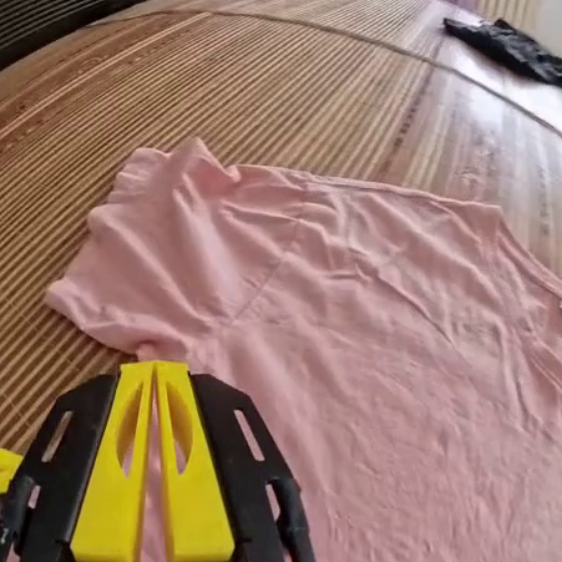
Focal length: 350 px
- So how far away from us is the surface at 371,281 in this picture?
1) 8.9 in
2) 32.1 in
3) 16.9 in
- 1)
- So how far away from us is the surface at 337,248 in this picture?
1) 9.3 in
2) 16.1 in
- 1)
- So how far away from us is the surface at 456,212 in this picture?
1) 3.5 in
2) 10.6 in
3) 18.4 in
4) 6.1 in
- 2)
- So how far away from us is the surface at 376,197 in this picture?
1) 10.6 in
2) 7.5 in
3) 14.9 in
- 1)
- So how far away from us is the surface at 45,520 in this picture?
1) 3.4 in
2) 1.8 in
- 2)
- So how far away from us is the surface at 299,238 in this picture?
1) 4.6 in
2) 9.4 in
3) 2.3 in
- 2)
